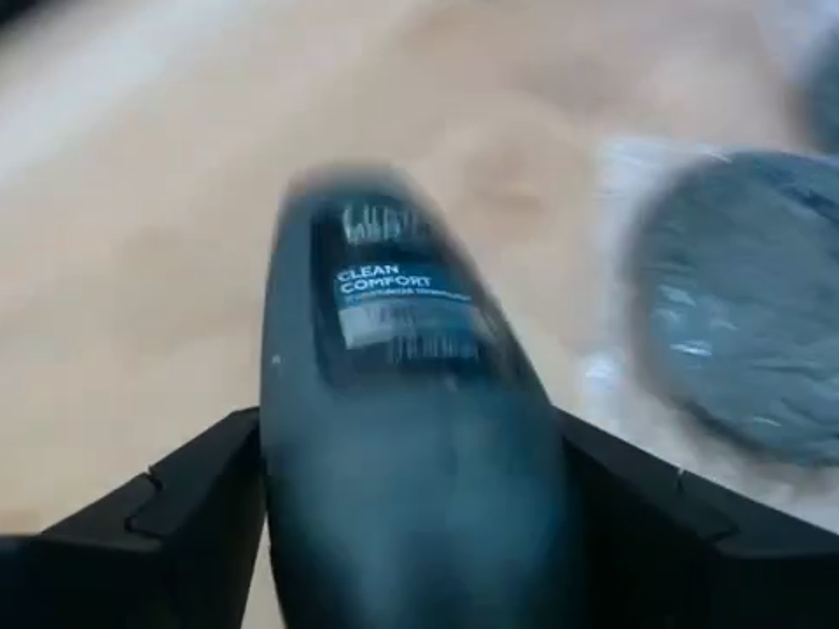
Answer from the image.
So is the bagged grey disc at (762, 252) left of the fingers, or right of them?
right

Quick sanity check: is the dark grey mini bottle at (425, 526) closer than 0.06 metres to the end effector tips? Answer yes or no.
yes

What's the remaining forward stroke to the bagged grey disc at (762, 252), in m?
0.069

